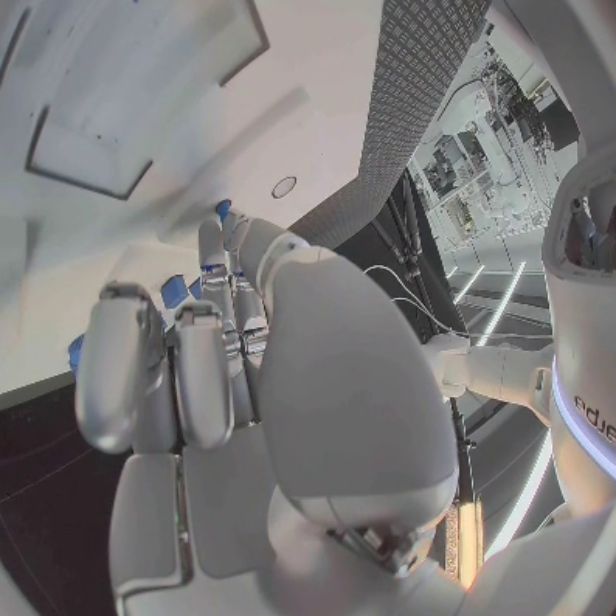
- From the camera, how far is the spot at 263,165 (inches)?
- I'd estimate 4.6in.
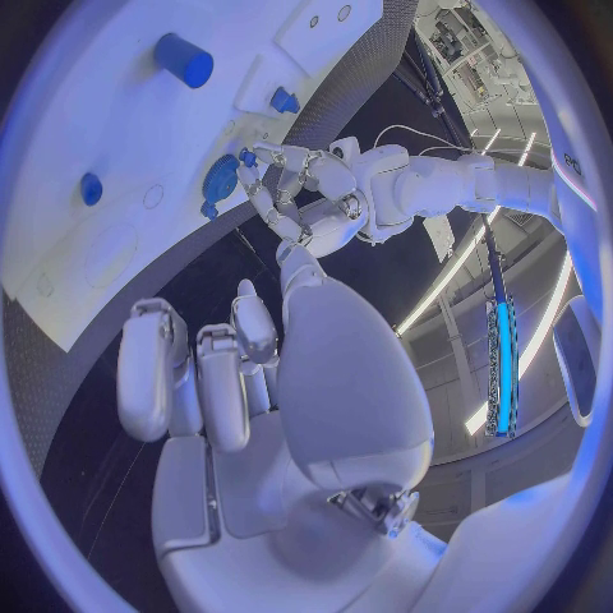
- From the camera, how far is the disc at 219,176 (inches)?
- I'd estimate 7.0in.
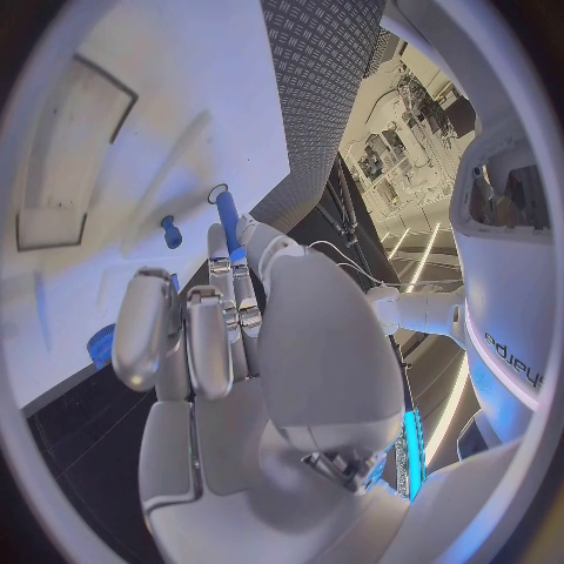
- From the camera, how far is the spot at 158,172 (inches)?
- I'd estimate 2.8in.
